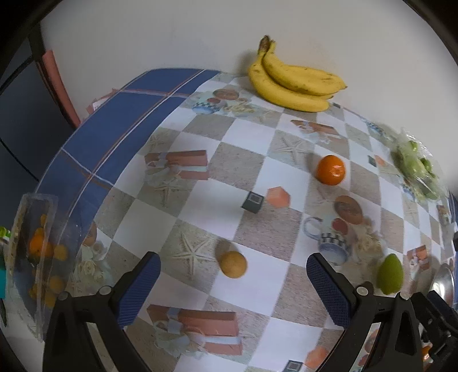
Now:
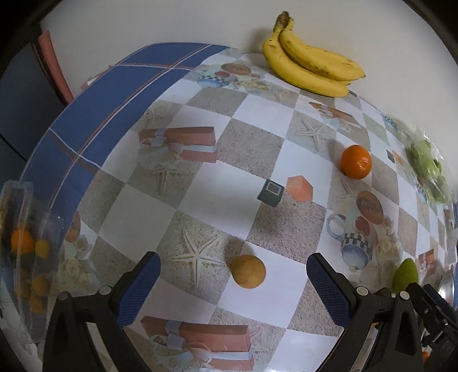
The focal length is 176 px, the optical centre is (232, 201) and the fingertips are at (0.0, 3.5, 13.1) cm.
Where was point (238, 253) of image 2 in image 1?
[226, 251]
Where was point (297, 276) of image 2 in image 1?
[276, 270]
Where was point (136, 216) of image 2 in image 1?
[144, 224]
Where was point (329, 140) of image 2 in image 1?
[307, 153]
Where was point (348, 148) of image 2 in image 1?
[323, 158]
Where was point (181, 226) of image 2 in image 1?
[180, 231]
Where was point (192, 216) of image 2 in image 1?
[189, 222]
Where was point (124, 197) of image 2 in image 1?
[134, 209]
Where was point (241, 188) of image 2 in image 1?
[228, 199]
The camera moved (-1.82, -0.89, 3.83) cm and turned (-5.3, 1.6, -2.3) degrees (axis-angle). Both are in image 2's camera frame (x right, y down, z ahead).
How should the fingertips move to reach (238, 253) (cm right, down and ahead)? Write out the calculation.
In image 1: (226, 251)
Lens distortion: small
Corrected for the turn = (226, 251) rotated by (5.3, -1.6, 2.3) degrees = (220, 234)
Parallax in y = 234 - 253 = -19 px
Pixels from centre = 234 - 201 = 33 px
Depth = (focal length * move down - pixels from centre * move ahead) / parallax = (176 * (-0.89) - 33 * 3.83) / (-19) = (-156.64 - 126.39) / (-19) = -283.03 / (-19) = 14.9 cm
Right of the camera ≈ 0.5 cm
Down from the camera ≈ 4.6 cm
Offset = (right, down, depth) - fingertips = (0.5, 4.6, 14.9) - (0.0, 3.5, 13.1) = (0.5, 1.1, 1.8) cm
Is that point where the fingertips would close? maybe
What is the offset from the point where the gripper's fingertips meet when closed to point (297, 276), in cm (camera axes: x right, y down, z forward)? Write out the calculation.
In image 1: (276, 270)
Lens distortion: too large to triangulate
Depth by eye ≈ 13.8 cm
Right of the camera ≈ 5.7 cm
Down from the camera ≈ 6.6 cm
Offset = (right, down, depth) - fingertips = (5.7, 6.6, 13.8) - (0.0, 3.5, 13.1) = (5.7, 3.1, 0.7) cm
Is that point where the fingertips would close? no
